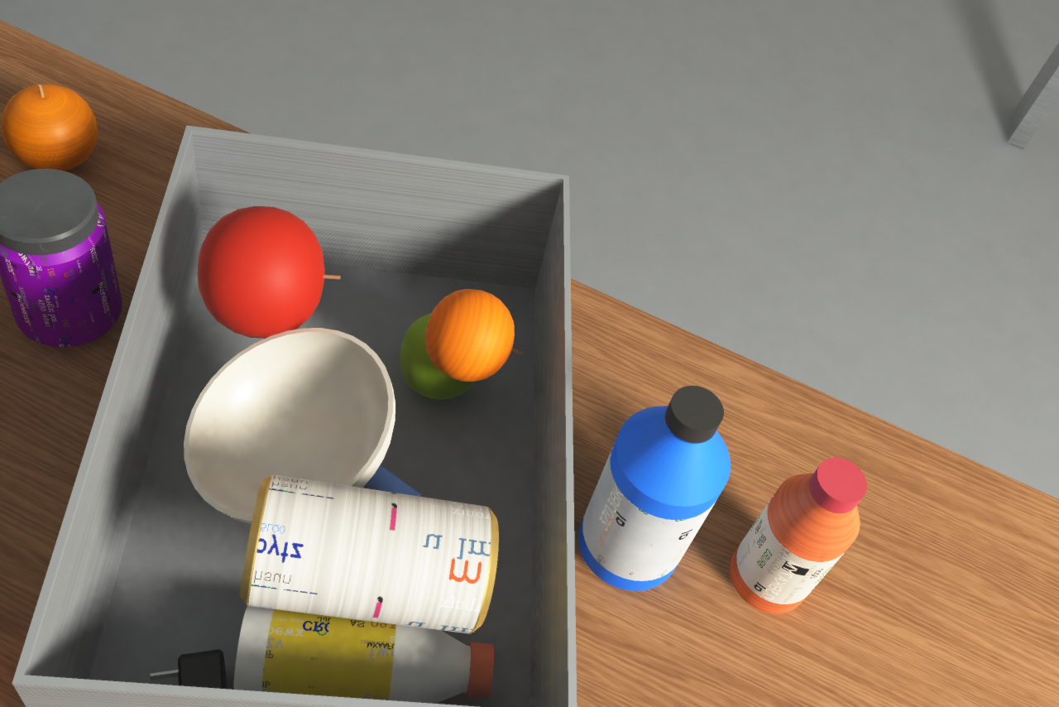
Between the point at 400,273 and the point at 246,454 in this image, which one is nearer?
the point at 246,454

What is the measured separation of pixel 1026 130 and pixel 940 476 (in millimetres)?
1958

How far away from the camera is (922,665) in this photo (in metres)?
0.699

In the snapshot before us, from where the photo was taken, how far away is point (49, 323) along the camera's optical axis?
2.330ft

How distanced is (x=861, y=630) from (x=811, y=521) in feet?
0.412

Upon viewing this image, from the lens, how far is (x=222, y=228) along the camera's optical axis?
63.2 cm

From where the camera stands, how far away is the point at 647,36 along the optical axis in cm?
253.0

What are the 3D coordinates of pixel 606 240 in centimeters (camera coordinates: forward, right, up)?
(209.9, 15.1, 22.1)

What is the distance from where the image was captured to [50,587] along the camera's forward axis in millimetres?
515

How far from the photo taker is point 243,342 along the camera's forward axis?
0.762 meters

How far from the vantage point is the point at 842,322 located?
2.070m

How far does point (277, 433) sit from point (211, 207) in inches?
8.10

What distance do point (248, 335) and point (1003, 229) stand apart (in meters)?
2.063

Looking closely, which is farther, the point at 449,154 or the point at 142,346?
the point at 449,154

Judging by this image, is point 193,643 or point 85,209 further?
point 85,209

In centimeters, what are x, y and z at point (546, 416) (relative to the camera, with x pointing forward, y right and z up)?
(70.1, 1.1, -4.1)

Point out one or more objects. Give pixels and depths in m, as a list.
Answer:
- bottle (655, 490): 0.608 m

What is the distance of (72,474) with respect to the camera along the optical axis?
68.2cm
